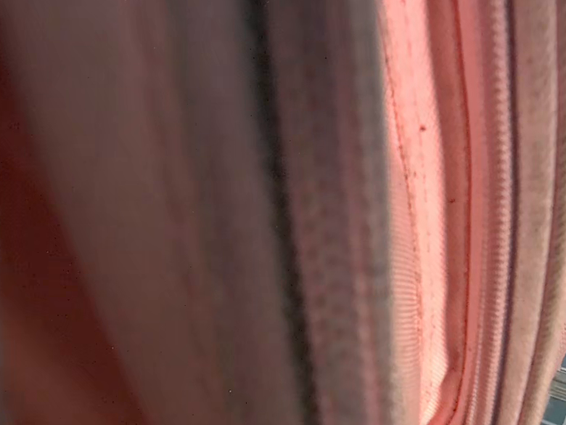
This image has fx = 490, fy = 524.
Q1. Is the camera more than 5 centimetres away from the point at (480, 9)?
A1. Yes.

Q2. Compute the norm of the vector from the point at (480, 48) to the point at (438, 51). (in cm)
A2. 0.9 centimetres.

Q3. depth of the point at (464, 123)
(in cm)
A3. 10.9 centimetres.

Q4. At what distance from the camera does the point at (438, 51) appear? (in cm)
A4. 10.7 centimetres.

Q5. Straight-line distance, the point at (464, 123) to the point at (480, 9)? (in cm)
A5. 2.0 centimetres.

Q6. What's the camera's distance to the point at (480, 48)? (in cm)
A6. 10.2 centimetres.

